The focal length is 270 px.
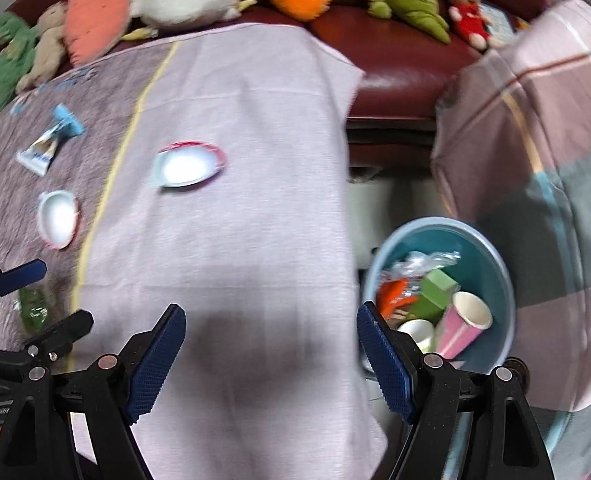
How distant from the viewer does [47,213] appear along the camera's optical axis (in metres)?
0.210

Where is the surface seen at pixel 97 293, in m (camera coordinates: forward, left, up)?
(0.207, 0.190, -0.053)

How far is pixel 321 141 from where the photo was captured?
285 mm

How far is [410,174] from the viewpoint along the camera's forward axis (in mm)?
873

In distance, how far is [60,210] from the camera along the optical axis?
223mm

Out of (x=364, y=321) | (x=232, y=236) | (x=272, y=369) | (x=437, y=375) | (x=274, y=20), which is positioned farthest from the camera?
(x=274, y=20)

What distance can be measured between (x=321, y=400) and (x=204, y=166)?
0.242 meters

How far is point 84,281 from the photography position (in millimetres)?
210

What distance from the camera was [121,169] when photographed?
26.8 centimetres

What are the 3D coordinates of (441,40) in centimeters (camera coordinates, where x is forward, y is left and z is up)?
(51.9, -42.2, 54.5)

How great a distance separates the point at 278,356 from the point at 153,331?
133 mm

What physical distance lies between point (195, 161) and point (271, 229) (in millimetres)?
108

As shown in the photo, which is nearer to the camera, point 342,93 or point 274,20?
point 342,93

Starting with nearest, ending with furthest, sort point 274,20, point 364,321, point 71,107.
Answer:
point 364,321, point 71,107, point 274,20

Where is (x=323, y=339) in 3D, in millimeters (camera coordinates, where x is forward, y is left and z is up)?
(206, -23, -79)

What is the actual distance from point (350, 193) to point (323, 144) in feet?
1.894

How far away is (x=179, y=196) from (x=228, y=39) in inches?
13.59

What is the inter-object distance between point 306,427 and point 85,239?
11.22 inches

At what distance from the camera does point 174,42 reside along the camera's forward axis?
394 millimetres

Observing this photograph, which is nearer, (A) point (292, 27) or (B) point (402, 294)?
(B) point (402, 294)

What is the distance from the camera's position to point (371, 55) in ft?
1.654

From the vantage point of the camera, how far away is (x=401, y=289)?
30.7cm

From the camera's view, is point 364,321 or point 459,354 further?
point 459,354
